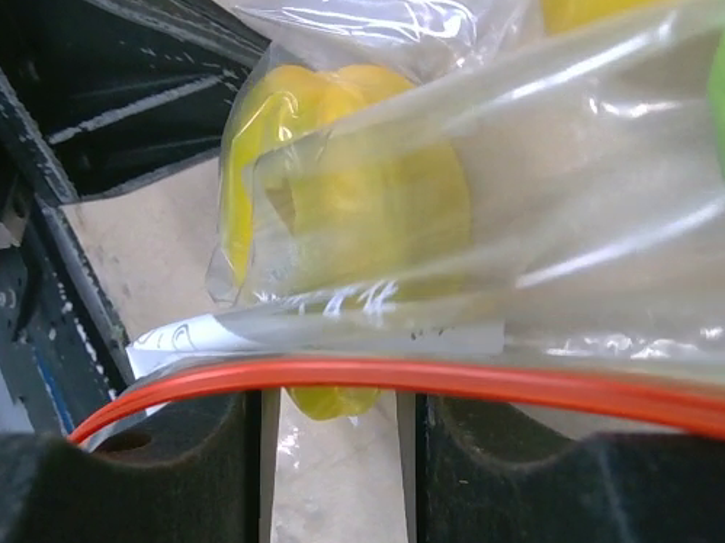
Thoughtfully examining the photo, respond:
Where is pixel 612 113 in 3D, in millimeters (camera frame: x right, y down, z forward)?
(56, -35, 128)

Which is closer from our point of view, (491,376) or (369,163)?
(491,376)

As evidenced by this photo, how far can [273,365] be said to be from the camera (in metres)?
0.087

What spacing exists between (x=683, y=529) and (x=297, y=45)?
0.613 ft

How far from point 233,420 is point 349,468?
0.388ft

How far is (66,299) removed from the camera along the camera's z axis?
343 millimetres

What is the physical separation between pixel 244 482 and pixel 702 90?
11.7 centimetres

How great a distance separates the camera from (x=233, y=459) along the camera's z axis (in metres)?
0.087

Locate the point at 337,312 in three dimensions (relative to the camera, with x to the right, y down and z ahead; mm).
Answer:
(-5, 8, 108)

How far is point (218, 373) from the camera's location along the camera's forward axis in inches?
3.64

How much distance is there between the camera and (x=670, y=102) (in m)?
0.121

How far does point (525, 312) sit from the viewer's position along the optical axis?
12.8 centimetres

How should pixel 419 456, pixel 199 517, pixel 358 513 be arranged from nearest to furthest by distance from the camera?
pixel 199 517
pixel 419 456
pixel 358 513

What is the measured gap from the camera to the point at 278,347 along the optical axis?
10.4cm

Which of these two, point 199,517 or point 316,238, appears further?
point 316,238

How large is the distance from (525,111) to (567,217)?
2.7cm

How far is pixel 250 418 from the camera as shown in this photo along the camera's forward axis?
100 millimetres

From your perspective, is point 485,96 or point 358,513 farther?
point 358,513

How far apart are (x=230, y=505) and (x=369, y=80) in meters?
0.095

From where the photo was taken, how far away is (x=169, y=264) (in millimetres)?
266

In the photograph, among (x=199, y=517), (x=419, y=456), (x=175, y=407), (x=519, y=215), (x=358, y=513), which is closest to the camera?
(x=199, y=517)

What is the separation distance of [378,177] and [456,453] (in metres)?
0.063

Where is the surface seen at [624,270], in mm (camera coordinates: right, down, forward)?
(56, 0, 124)
